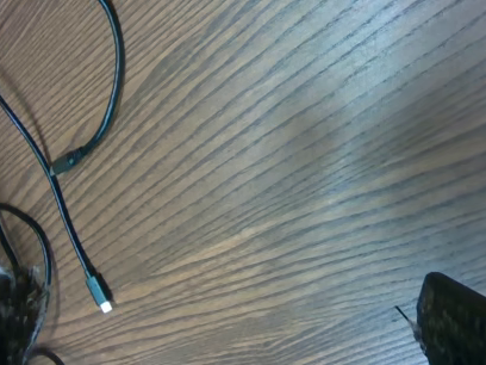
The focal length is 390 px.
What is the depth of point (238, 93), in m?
0.230
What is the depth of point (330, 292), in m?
0.231
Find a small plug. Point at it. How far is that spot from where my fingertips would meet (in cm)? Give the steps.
Where the fingertips would meet: pixel (232, 290), depth ≈ 9.5 cm
Small plug: pixel (95, 282), depth ≈ 30.1 cm
Ahead = object depth − fingertip depth = 30.1 − 9.5 = 20.6 cm
Right of the fingertips ≈ -10.8 cm
Down from the fingertips ≈ 6.9 cm
Total distance = √(ahead² + right² + down²) = √(20.6² + (-10.8)² + 6.9²) = 24.3 cm
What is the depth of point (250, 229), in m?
0.244
